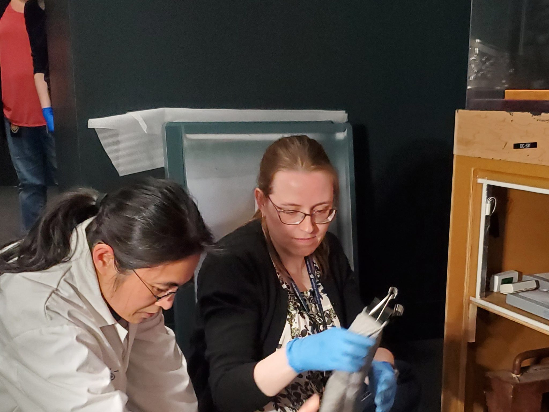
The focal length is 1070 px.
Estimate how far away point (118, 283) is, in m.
2.088
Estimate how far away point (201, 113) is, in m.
3.159
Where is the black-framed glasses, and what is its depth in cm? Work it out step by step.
Position in the image: (301, 215)
Edges: (276, 213), (333, 217)
Apparent size = √((333 - 276)² + (217 - 213)²) = 57 px
Real size ≈ 12.6 cm
Distance from the camera = focal length × real size / apparent size = 1070 × 12.6 / 57 = 236.5 cm
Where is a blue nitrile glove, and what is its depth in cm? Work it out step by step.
Position in the image: (329, 351)
Edges: (286, 355), (373, 345)
Apparent size = √((373 - 286)² + (355 - 345)²) = 88 px
Real size ≈ 17.8 cm
Distance from the camera = focal length × real size / apparent size = 1070 × 17.8 / 88 = 216.4 cm
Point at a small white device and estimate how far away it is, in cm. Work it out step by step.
Position in the image: (518, 286)
Edges: (500, 290), (536, 283)
Apparent size = √((536 - 500)² + (290 - 283)²) = 37 px
Real size ≈ 9.4 cm
Distance from the camera = focal length × real size / apparent size = 1070 × 9.4 / 37 = 271.8 cm
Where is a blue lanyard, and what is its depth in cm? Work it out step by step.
Position in the image: (316, 298)
Edges: (305, 258), (318, 332)
Apparent size = √((318 - 305)² + (332 - 258)²) = 75 px
Real size ≈ 17.5 cm
Distance from the camera = focal length × real size / apparent size = 1070 × 17.5 / 75 = 249.7 cm
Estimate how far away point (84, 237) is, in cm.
211.1
